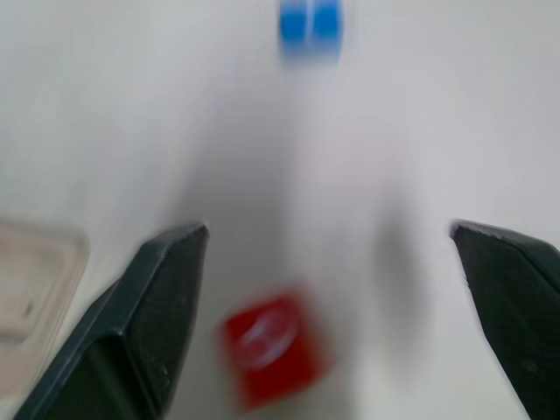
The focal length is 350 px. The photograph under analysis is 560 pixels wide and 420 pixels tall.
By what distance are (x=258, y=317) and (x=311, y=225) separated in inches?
1.65

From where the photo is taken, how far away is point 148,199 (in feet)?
0.49

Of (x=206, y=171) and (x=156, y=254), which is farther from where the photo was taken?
(x=206, y=171)

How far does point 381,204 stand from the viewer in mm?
138

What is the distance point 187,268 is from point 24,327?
0.09 m

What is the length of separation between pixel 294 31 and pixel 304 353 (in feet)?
0.50

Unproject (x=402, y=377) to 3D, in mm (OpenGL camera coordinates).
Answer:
(41, -55, -112)

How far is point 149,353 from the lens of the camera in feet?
0.20

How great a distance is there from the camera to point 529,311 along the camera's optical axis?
0.07m

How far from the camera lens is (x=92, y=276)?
0.448 ft

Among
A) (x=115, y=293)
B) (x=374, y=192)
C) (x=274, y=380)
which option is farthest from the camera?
(x=374, y=192)

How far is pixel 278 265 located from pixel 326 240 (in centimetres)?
2.2

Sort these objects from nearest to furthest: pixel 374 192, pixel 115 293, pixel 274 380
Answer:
pixel 115 293 < pixel 274 380 < pixel 374 192

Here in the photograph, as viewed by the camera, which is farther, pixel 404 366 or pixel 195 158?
pixel 195 158

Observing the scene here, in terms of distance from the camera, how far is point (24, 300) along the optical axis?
135mm

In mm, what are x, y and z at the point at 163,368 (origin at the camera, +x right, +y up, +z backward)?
(-22, -31, -67)

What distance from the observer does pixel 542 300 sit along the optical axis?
0.214ft

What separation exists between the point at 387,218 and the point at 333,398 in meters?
0.07

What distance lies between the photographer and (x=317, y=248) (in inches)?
5.31

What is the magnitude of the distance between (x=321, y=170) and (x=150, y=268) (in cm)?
9.7

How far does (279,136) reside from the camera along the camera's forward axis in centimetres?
15.5

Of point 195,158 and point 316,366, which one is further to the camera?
point 195,158

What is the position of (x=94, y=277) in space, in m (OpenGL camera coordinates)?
(-0.072, -0.027, -0.137)
